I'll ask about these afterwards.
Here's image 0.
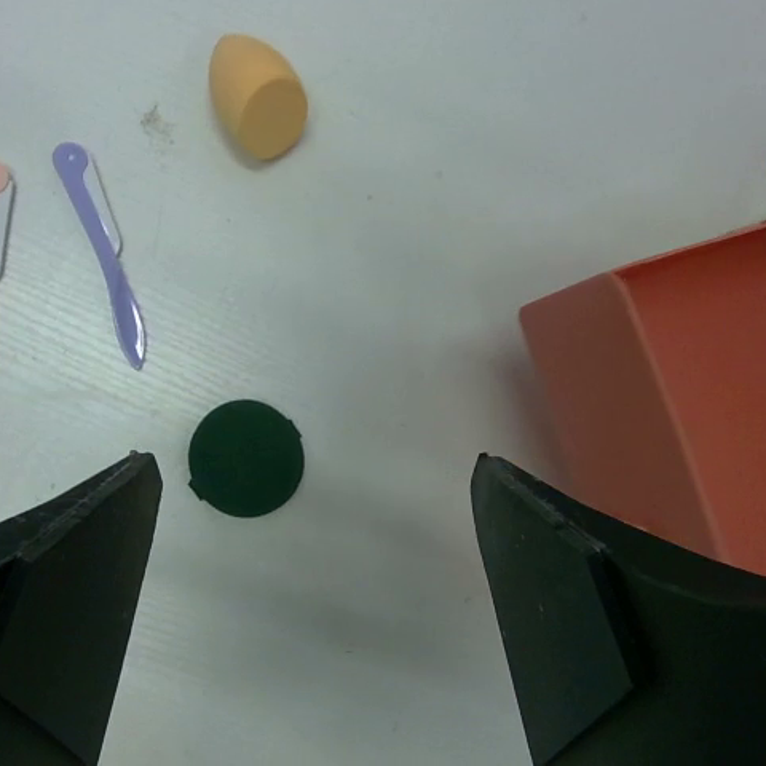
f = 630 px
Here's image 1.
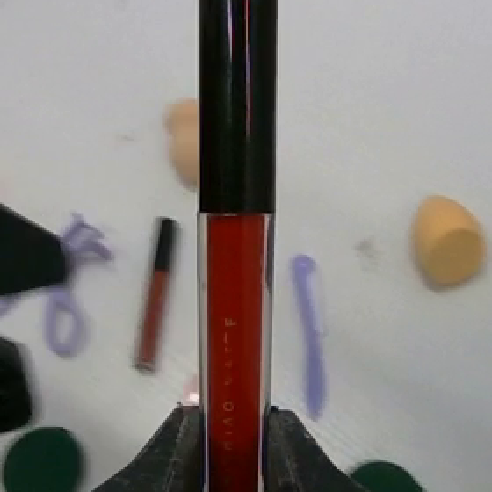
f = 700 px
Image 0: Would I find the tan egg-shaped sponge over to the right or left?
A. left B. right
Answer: A
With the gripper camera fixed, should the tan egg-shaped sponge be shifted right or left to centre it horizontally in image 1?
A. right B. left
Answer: B
